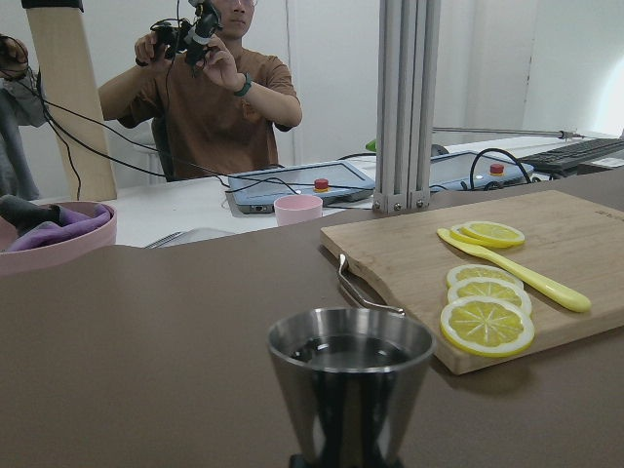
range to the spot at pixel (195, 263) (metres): 0.455
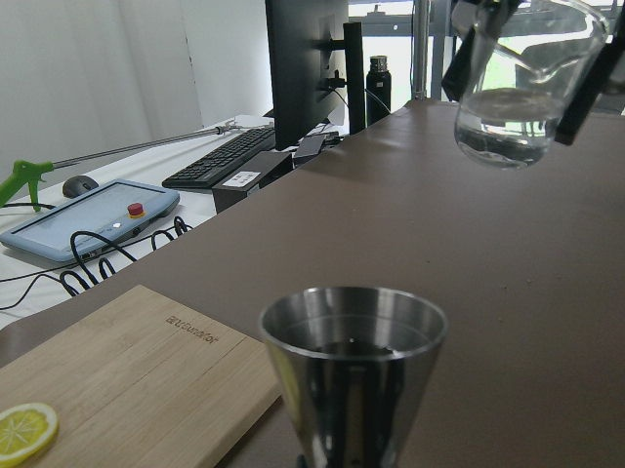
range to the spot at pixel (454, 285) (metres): 0.519
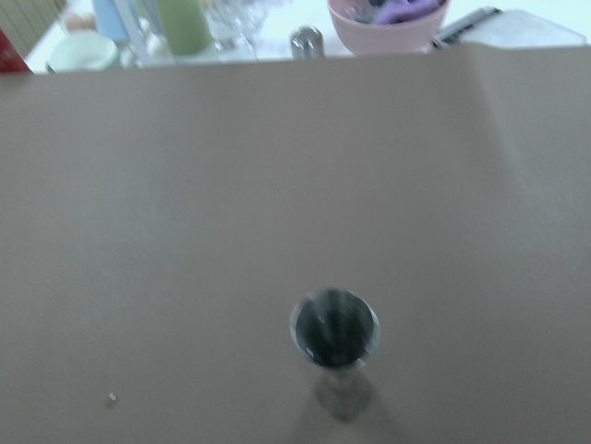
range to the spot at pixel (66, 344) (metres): 0.381
